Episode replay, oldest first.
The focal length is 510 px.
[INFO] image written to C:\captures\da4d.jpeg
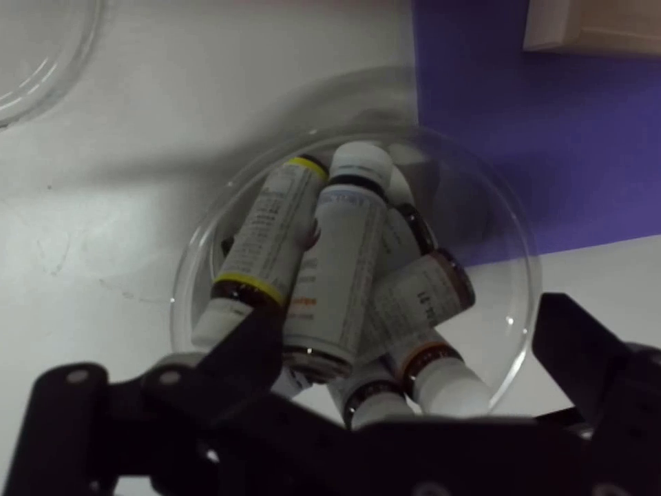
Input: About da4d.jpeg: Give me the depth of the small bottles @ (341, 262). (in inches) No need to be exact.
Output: 6 inches
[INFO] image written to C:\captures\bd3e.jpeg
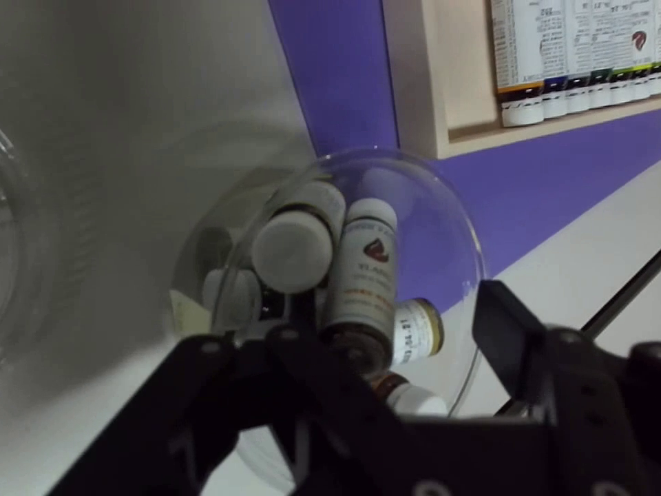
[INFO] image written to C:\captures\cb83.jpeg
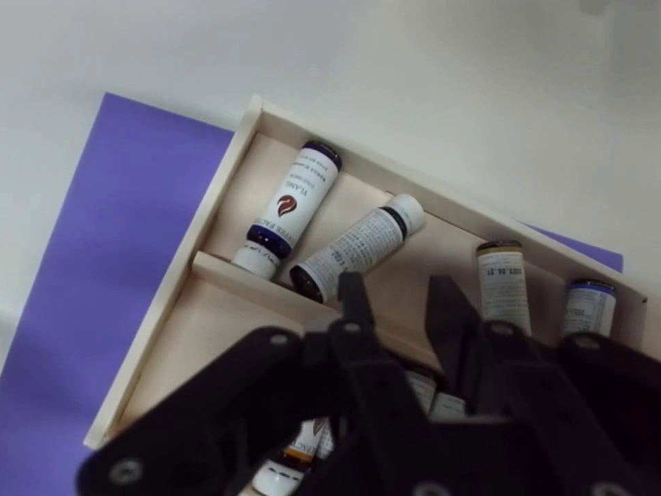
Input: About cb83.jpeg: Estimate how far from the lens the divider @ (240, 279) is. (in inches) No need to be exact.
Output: 9 inches
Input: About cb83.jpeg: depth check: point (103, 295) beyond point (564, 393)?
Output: yes
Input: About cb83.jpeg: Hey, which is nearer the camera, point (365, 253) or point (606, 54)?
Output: point (365, 253)
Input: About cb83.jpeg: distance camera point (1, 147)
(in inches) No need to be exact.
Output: 10 inches
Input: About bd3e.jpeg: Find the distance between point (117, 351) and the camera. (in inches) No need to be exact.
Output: 8 inches
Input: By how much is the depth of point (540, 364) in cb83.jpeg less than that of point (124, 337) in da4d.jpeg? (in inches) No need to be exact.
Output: 4 inches
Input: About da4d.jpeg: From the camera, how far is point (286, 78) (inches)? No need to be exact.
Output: 8 inches
